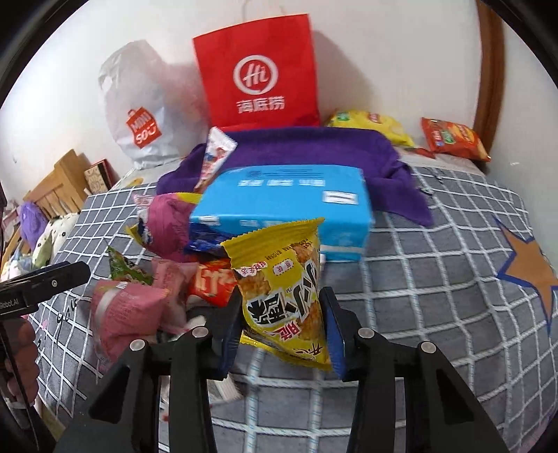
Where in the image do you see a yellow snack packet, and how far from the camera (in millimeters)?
[283, 279], 82 millimeters

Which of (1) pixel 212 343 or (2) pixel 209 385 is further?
(2) pixel 209 385

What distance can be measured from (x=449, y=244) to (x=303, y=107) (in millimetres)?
337

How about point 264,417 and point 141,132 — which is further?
point 141,132

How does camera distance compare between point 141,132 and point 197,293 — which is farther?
point 141,132

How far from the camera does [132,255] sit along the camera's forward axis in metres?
0.23

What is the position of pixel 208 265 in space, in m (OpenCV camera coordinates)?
(-0.064, 0.024, 0.175)

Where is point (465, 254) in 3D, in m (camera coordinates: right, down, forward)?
(0.199, 0.019, 0.172)

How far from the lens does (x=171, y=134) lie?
384 mm

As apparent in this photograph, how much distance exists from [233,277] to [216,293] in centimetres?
1.9

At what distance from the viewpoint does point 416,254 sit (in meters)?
0.19

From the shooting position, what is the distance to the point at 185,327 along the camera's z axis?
0.14m

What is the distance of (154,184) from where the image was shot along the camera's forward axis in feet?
1.12

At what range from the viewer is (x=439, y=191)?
0.25 metres

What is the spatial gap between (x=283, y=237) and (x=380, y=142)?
1.076 ft

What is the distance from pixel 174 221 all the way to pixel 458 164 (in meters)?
0.52

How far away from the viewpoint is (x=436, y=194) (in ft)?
0.80

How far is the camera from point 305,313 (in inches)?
3.41
